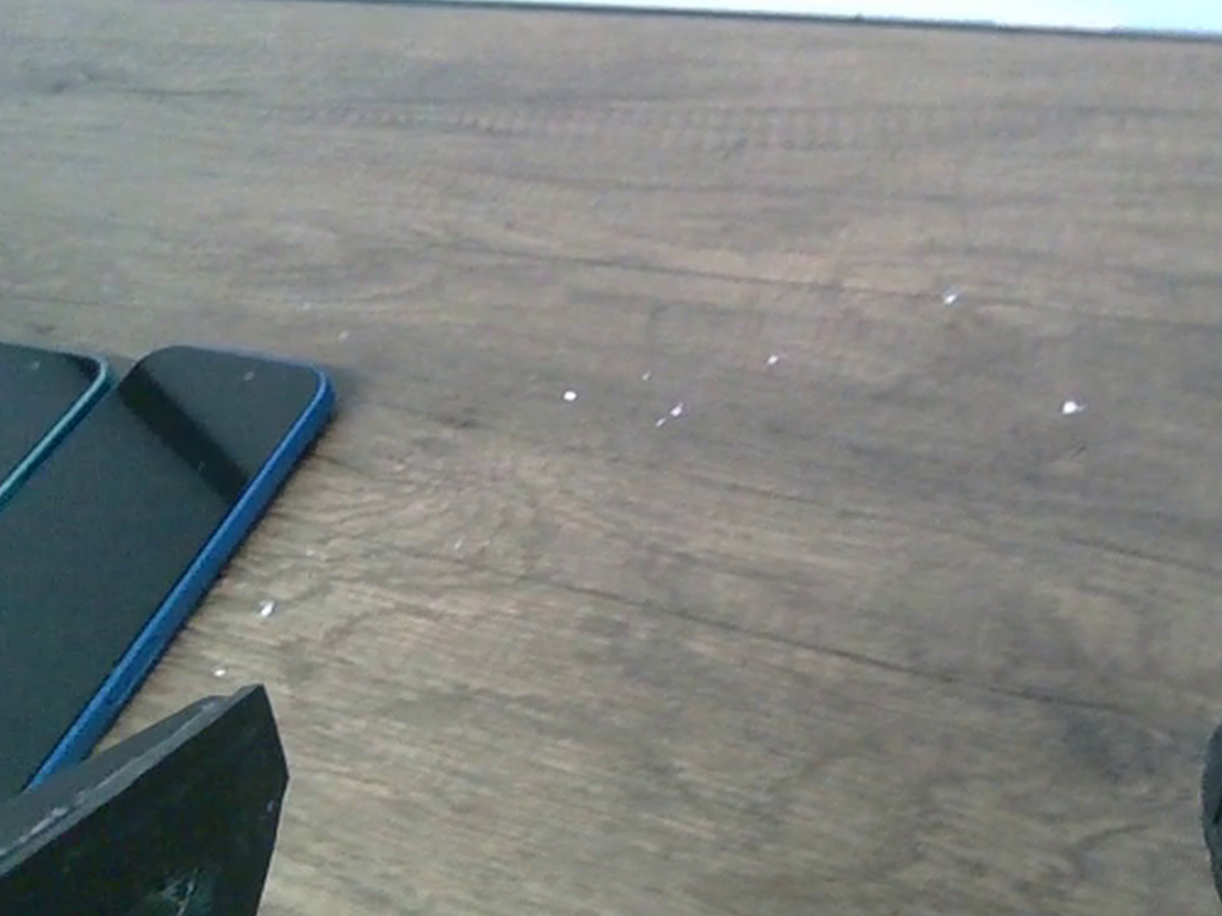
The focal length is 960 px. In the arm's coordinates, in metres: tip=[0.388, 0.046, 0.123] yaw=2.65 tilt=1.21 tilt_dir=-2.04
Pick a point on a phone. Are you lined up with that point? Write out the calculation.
Phone: at (118, 532)
Spot straight below the gripper: below the image
Offset right in the image: about -0.176 m
Offset up in the image: about 0.109 m
Image right, in the arm's axes = (cos(yaw), sin(yaw)) = (cos(2.65), sin(2.65)) = (-0.882, 0.472)
Image up, in the arm's axes = (-sin(yaw), cos(yaw)) = (-0.472, -0.882)
Move = offset right * image right + offset up * image up = -0.176 * (-0.882, 0.472) + 0.109 * (-0.472, -0.882) = (0.104, -0.179) m
Target = tip + move = (0.388, 0.046) + (0.104, -0.179) = (0.492, -0.133) m
Distance to move = sqrt(0.104^2 + (-0.179)^2) = 0.207 m
Lined up (within 0.02 m)? 0.207 >= 0.02, so no
